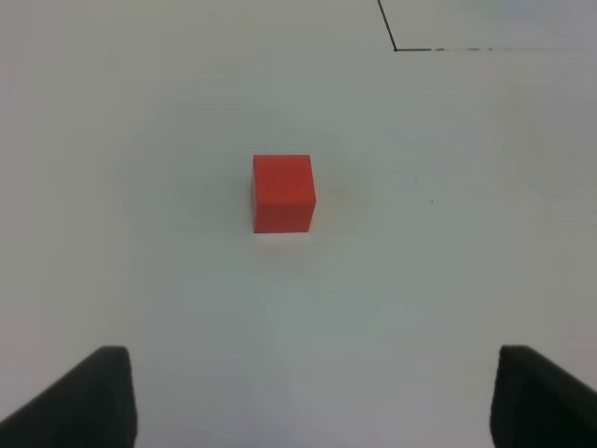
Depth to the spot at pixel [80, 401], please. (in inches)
3.8 in.
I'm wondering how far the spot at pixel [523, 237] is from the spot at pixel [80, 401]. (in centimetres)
39.0 cm.
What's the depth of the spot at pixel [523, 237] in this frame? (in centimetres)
42.8 cm.
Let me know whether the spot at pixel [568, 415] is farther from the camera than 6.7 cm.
Yes.
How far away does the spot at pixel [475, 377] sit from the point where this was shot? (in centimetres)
36.1 cm.
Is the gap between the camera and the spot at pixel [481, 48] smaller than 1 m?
Yes.
